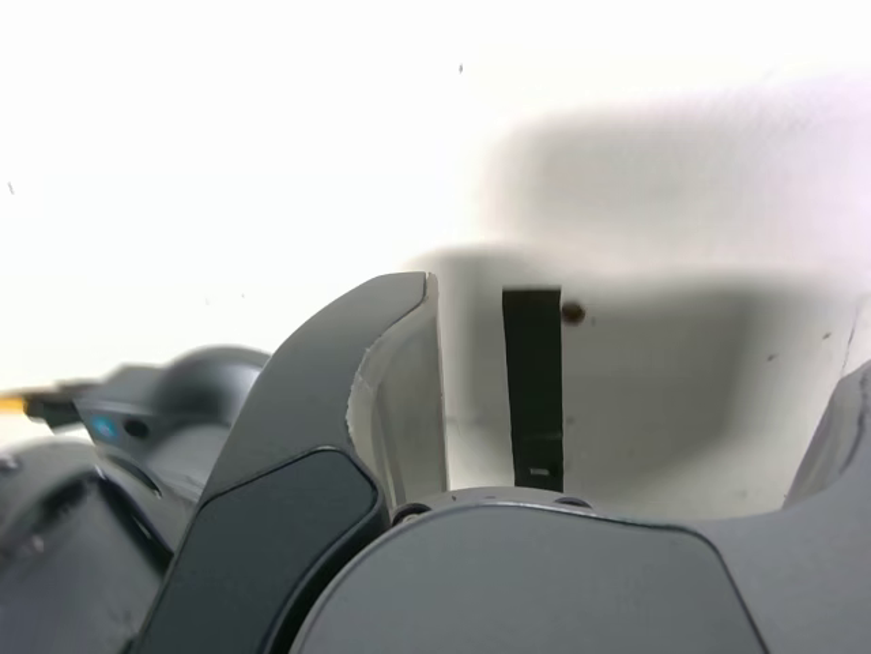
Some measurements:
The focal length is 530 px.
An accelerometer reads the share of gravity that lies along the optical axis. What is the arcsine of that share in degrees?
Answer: ~61°
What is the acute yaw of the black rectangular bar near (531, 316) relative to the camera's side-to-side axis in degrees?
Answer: ~83°
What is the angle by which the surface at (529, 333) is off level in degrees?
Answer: ~0°
